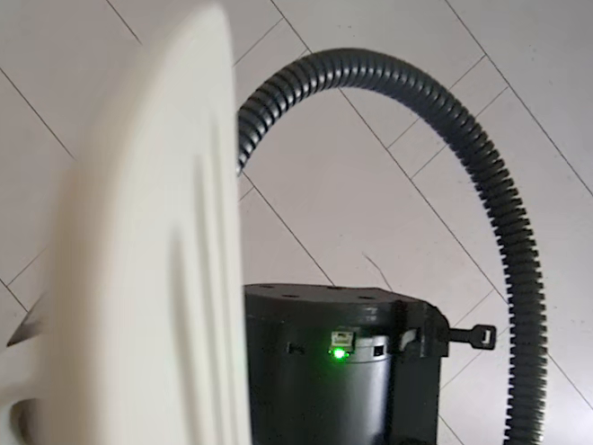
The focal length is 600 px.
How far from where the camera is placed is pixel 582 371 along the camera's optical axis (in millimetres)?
710

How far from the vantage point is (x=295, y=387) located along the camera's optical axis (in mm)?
202

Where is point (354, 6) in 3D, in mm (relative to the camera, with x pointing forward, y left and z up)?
(673, -45, 193)

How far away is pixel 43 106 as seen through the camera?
1.890ft

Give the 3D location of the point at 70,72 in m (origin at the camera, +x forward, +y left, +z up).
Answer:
(0.586, 0.225, 0.138)

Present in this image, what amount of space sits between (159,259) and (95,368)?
0.014 meters

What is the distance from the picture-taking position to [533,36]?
723 mm

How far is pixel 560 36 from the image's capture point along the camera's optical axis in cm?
73.1

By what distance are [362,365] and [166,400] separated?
16.2cm

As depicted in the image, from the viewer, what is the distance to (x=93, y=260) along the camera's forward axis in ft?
0.130

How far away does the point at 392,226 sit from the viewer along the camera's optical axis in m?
0.667

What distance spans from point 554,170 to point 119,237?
72.6 centimetres

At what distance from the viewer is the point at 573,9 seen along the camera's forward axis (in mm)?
737

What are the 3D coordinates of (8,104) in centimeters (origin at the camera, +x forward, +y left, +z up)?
(56.6, 28.4, 11.0)

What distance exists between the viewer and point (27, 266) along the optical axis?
1.832ft
